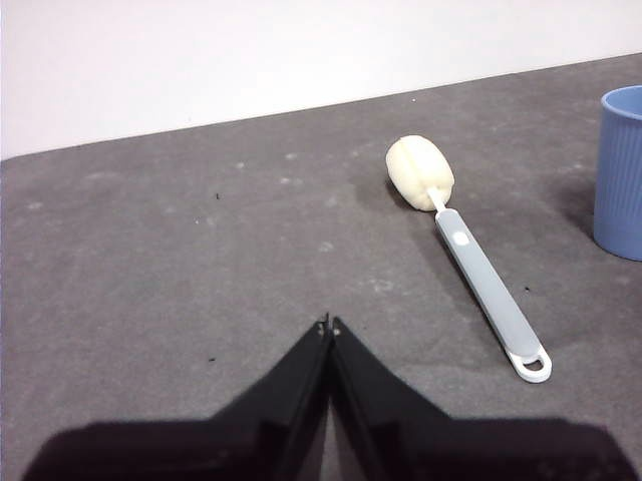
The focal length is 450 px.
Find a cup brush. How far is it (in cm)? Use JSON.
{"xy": [471, 261], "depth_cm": 32.1}
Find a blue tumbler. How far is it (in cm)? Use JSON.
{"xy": [622, 170], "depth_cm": 30.5}
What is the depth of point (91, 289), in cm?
37.1
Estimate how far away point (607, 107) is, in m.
0.304
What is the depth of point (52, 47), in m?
0.627
